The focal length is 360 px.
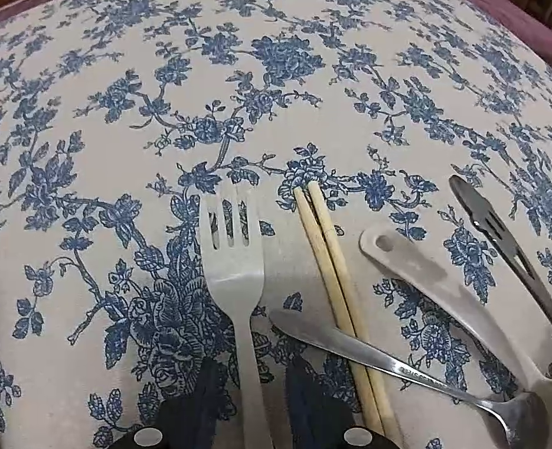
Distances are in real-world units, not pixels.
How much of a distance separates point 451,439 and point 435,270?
6.9 centimetres

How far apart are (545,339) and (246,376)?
147 millimetres

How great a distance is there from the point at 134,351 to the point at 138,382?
0.01m

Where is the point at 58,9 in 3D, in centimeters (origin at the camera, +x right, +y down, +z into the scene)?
(-23.8, -25.9, 30.9)

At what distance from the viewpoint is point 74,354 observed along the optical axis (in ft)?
0.39

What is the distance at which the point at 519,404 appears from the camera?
0.366 feet

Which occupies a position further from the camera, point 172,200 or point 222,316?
point 172,200

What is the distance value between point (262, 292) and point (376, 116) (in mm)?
134

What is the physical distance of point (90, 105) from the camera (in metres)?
0.20

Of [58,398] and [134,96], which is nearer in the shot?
[58,398]

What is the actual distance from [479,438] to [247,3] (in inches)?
14.18

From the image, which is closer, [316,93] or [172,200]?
[172,200]

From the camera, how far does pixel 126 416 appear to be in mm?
109

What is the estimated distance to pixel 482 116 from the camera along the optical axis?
227 mm

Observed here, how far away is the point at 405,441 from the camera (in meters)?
0.11

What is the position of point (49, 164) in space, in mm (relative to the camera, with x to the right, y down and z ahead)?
(-125, -38, 173)

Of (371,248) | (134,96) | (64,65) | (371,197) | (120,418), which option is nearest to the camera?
(120,418)

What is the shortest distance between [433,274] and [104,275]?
0.14 meters

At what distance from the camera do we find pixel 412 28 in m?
0.30

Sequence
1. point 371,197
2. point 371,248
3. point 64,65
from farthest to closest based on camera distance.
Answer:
point 64,65 → point 371,197 → point 371,248

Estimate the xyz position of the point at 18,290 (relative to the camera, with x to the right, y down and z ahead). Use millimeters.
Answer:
(-116, 26, 132)

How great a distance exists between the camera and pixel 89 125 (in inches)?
7.50

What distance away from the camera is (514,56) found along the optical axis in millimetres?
315
